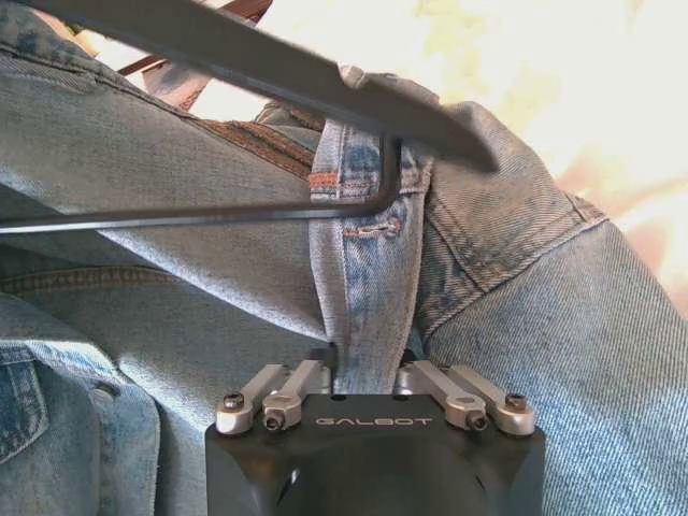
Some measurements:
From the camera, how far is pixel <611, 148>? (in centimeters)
24.2 centimeters.

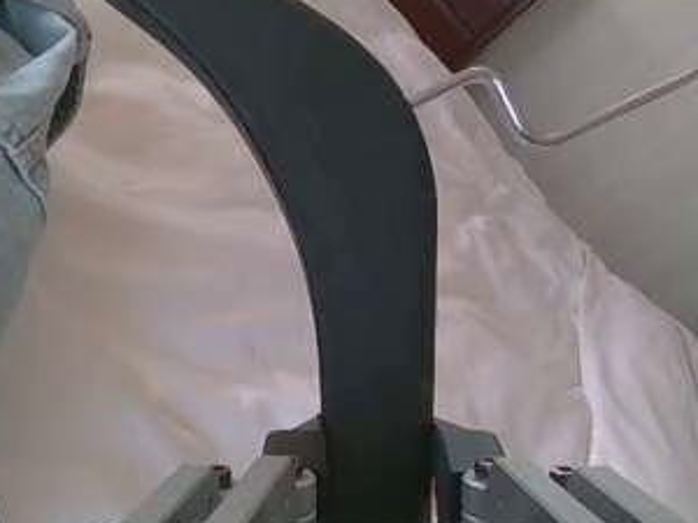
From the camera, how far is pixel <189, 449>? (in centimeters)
48.9 centimeters.

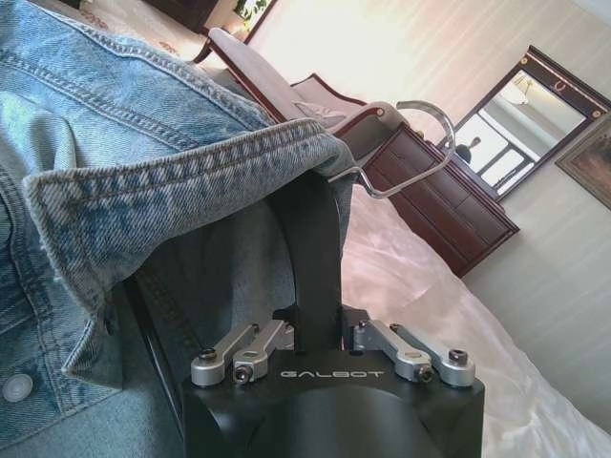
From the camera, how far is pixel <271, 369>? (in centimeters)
12.5 centimeters.

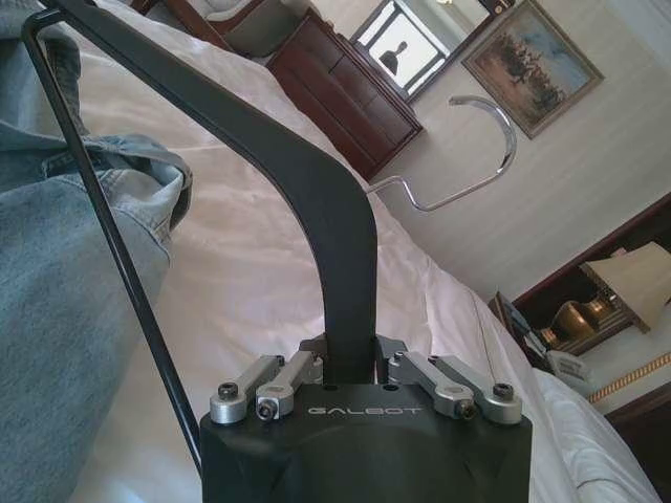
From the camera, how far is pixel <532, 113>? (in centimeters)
316.4 centimeters.

